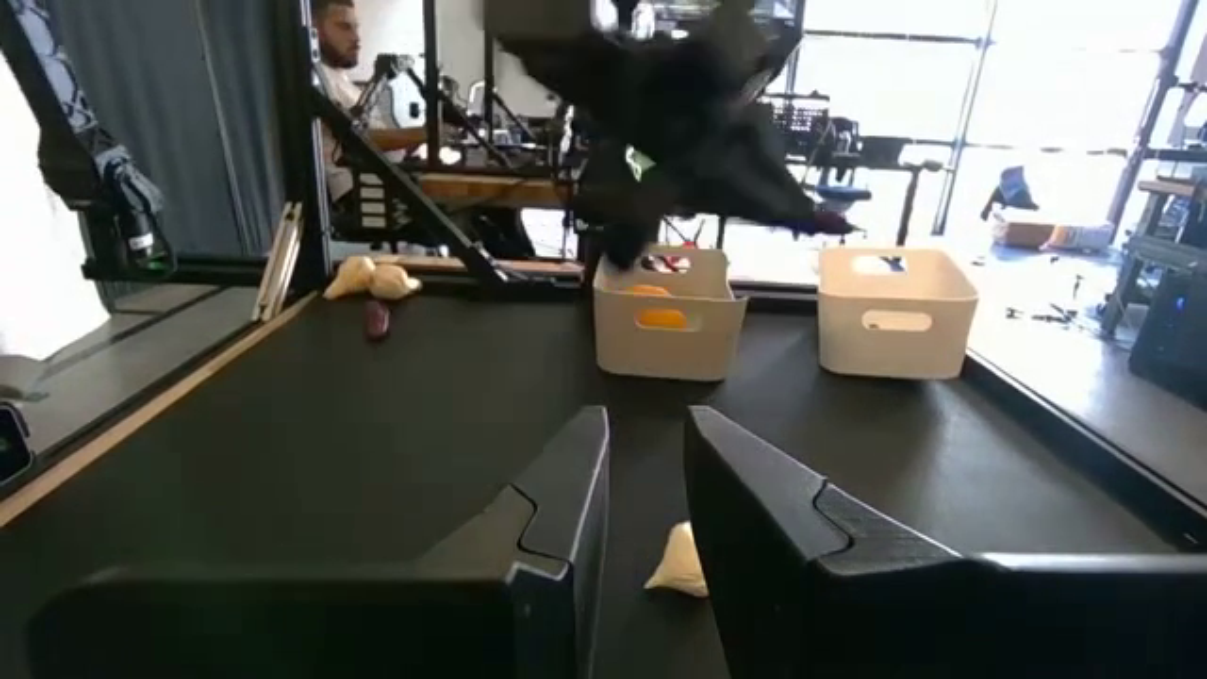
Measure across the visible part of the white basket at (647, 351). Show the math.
True size: about 13.2 cm
Opposite edges: (595, 314), (744, 314)
Size in the image = 744 - 595 = 149 px
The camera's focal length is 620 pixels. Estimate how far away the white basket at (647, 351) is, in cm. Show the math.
Distance = focal length * true size / size in the image = 620 * 13.2 / 149 = 54.9 cm
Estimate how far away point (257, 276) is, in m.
0.823
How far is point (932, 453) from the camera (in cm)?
45.7
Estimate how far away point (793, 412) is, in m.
0.511
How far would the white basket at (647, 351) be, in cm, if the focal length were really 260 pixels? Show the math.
Distance = focal length * true size / size in the image = 260 * 13.2 / 149 = 23.0 cm
